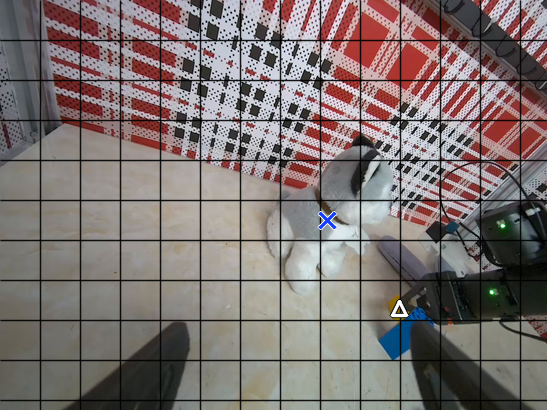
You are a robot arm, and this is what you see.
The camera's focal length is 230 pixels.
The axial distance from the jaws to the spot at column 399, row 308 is 22.6 centimetres.
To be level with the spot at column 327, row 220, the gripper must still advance 23.5 centimetres.
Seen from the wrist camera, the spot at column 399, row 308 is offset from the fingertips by 18.3 centimetres to the right.
